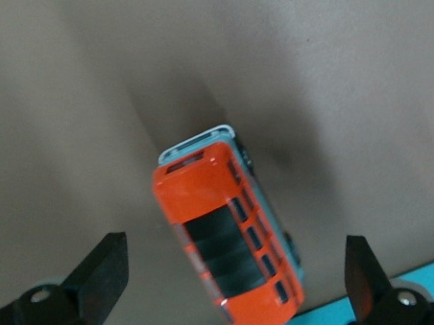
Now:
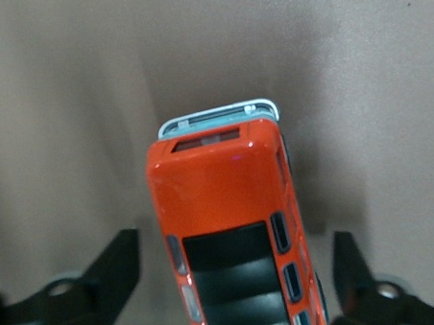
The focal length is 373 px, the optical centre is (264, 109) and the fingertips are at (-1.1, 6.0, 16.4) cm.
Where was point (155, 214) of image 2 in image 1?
[163, 212]
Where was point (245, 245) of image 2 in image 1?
[218, 220]
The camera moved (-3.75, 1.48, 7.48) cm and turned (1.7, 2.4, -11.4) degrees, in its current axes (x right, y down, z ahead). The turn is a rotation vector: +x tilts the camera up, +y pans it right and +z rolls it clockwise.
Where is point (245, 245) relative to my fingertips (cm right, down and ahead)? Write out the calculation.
Match in image 1: (218, 220)
Lens distortion: small
With the camera's turn undone = (218, 220) rotated by (-1.7, -2.4, 11.4) degrees = (179, 220)
Parallax in x = 179 - 245 = -66 px
Pixels from centre = 179 - 264 = -85 px
Depth = (focal length · move right - pixels from centre · move ahead) / parallax = (373 · (-3.75) - (-85) · 7.48) / (-66) = (-1398.75 - (-635.8)) / (-66) = -762.95 / (-66) = 11.6 cm
Right of the camera = (x - centre x) · depth / focal length = (245 - 264) · 11.6 / 373 = -0.6 cm
Down from the camera = (y - centre y) · depth / focal length = (245 - 109) · 11.6 / 373 = 4.2 cm
Offset = (right, down, depth) - fingertips = (-0.6, 4.2, 11.6) - (-1.1, 6.0, 16.4) = (0.5, -1.8, -4.8) cm
If I closed now, would that point be between the fingertips? no
